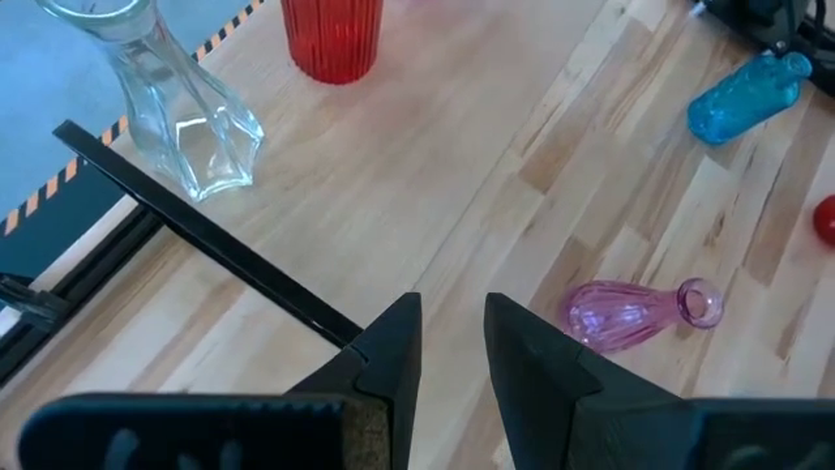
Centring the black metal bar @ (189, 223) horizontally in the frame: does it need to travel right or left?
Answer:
right
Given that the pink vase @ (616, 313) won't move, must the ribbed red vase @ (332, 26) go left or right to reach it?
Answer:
right
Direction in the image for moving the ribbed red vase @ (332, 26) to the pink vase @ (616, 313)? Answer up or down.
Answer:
down
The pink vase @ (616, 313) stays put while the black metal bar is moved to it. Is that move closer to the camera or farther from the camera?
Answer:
farther
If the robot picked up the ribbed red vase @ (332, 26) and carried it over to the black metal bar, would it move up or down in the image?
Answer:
down
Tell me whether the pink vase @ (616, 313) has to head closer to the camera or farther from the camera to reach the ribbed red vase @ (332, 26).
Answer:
closer
